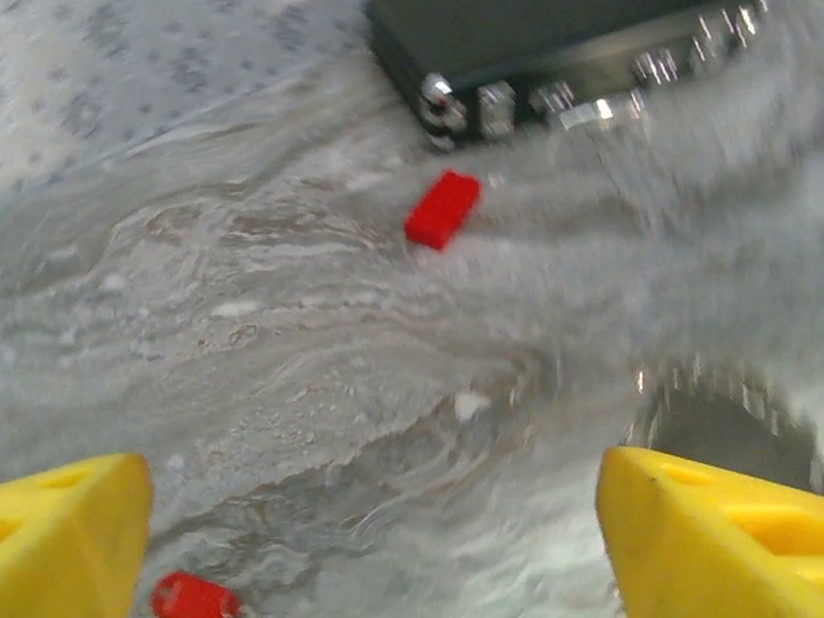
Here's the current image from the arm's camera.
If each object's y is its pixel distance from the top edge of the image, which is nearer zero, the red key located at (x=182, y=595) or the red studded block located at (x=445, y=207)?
The red studded block.
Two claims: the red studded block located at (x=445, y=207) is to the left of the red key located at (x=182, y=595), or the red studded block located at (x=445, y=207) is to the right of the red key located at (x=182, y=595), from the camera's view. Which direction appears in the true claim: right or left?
Right.
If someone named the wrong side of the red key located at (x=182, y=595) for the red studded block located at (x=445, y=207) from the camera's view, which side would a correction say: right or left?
Right.
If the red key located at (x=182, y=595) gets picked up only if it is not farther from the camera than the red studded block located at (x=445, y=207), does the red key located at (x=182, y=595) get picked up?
Yes.
